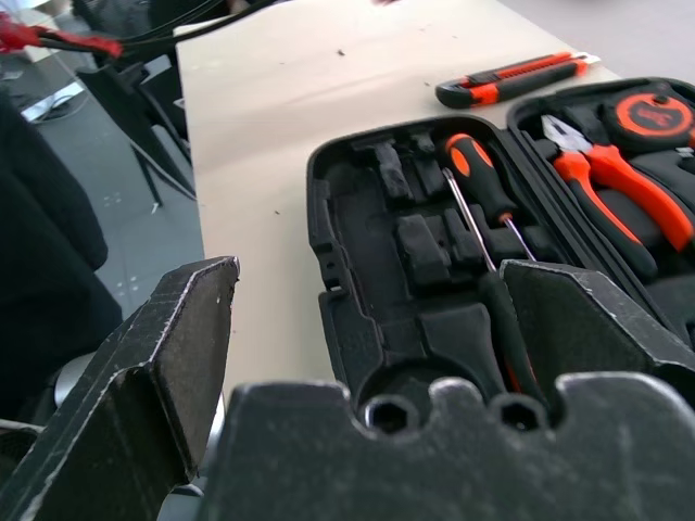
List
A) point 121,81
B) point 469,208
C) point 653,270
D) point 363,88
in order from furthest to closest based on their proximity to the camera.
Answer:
1. point 121,81
2. point 363,88
3. point 469,208
4. point 653,270

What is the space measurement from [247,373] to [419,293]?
0.348 feet

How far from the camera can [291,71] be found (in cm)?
46.6

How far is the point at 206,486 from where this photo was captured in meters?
0.043

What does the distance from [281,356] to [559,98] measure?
273mm

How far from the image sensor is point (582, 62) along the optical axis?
1.264ft

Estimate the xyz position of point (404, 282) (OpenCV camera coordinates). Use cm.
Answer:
(3.6, 1.3, 25.2)

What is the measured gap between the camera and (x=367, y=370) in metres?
0.205

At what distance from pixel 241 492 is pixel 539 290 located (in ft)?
0.221

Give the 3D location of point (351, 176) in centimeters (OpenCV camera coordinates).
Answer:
(0.7, -6.2, 32.1)

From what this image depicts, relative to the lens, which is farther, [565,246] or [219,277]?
[565,246]

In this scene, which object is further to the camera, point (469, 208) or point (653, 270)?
point (469, 208)

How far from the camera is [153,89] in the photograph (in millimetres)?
996

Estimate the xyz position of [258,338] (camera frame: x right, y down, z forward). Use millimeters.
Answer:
(-49, 46, 252)

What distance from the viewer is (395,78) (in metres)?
0.426

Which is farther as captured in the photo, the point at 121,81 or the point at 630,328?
the point at 121,81

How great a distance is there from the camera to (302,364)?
0.238 m

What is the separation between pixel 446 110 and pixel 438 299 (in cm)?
20.9

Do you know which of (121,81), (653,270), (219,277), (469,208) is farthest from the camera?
(121,81)

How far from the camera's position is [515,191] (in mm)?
270

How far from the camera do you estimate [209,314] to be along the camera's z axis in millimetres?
80

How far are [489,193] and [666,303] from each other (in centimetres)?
11.0

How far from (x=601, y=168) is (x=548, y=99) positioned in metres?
0.081
